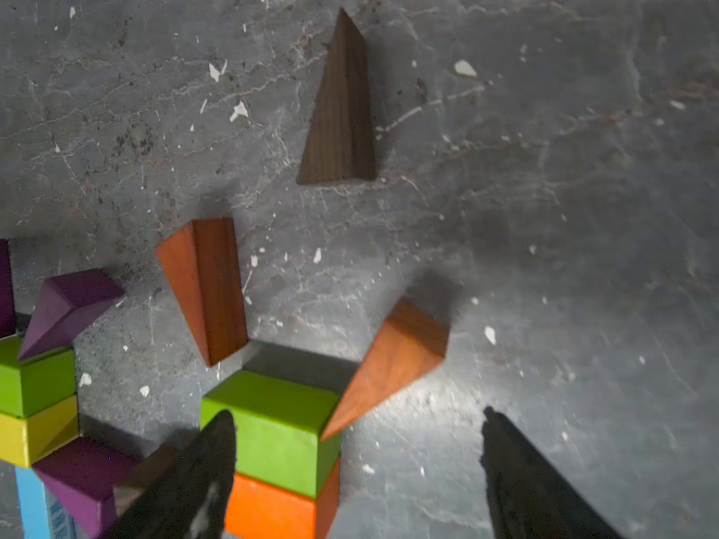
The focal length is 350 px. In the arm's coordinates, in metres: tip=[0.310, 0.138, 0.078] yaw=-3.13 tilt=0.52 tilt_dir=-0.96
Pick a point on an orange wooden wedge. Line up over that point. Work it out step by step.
Orange wooden wedge: pixel (391, 363)
Spot straight below the gripper: (399, 365)
Error right in the image ≈ -0.004 m
Error up in the image ≈ 0.000 m
Image right, in the arm's axes = (cos(yaw), sin(yaw)) = (cos(-3.13), sin(-3.13)) = (-1.000, -0.012)
Image up, in the arm's axes = (-sin(yaw), cos(yaw)) = (0.012, -1.000)
Move = error right × image right + error up × image up = -0.004 × (-1.000, -0.012) + 0.000 × (0.012, -1.000) = (0.004, 0.000) m
Goal = tip + move = (0.310, 0.138) + (0.004, 0.000) = (0.314, 0.138) m
Length of the move = √(0.004² + 0.000²) = 0.004 m
Lined up to begin with (within 0.02 m)? 0.004 < 0.02, so yes
